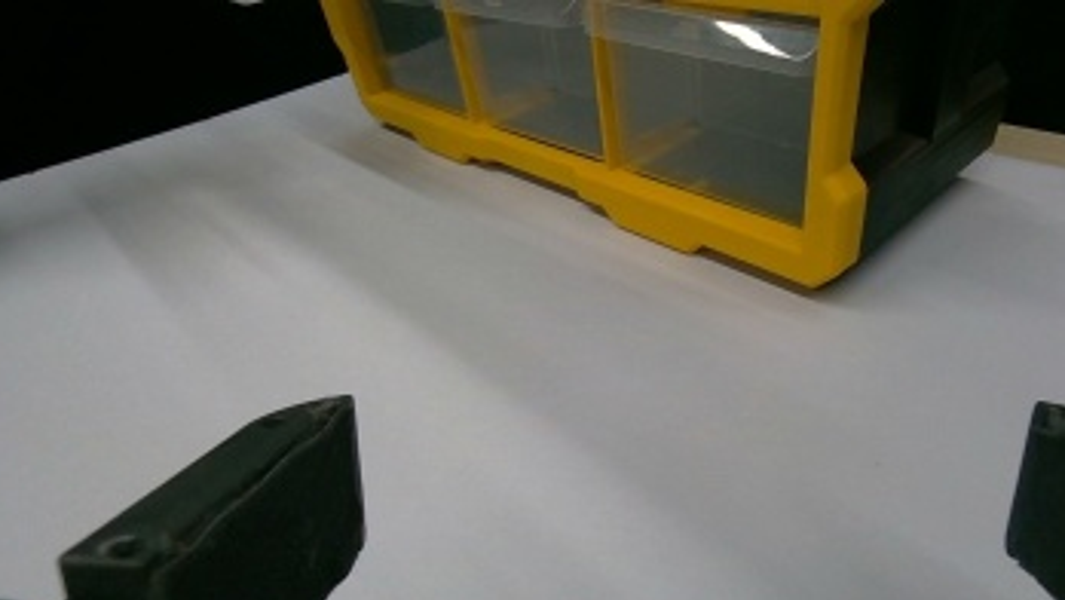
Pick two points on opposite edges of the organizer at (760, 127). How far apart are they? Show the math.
Real size ≈ 33.9 cm
Opposite edges: (420, 143), (990, 143)
Apparent size = 990 - 420 = 570 px
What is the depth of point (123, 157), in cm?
51.2
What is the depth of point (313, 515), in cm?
7.7
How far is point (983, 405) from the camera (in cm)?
22.6
